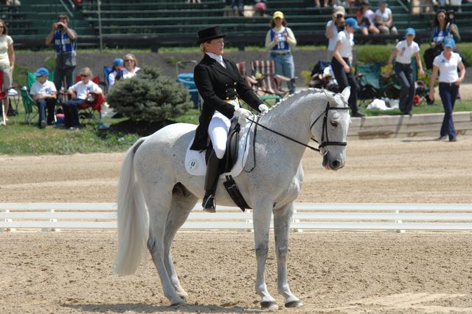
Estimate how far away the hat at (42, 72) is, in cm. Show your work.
Opposite edges: (34, 72), (49, 72)
Real size ≈ 23.4 cm
Size in pixels = 49 − 34 = 15 px
Focal length ≈ 4740 px
Depth = focal length × real size / size in pixels = 4740 × 23.4 / 15 = 7394.4 cm
